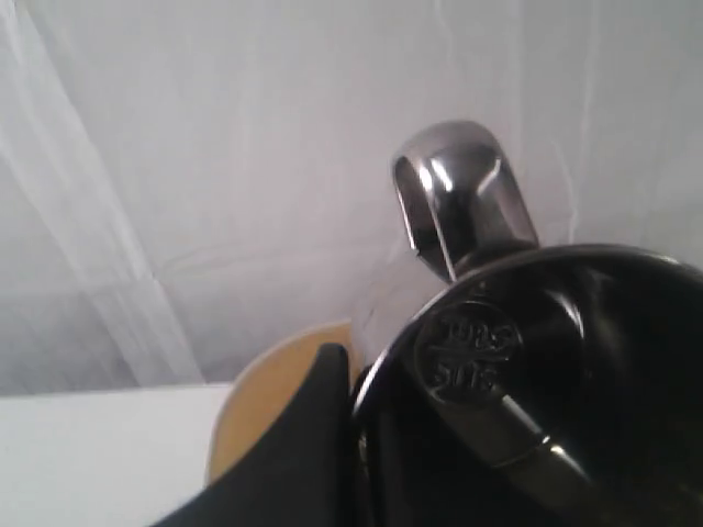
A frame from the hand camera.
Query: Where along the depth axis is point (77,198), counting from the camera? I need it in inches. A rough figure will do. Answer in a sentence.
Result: From where the picture was taken, point (77,198) is about 15 inches away.
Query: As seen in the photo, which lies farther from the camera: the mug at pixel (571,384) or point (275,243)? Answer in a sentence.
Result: Of the mug at pixel (571,384) and point (275,243), the more distant from the viewpoint is point (275,243).
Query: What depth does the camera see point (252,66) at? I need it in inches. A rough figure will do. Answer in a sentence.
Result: The image puts point (252,66) at a depth of 13 inches.
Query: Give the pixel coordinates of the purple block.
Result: The camera can't see the purple block from here.
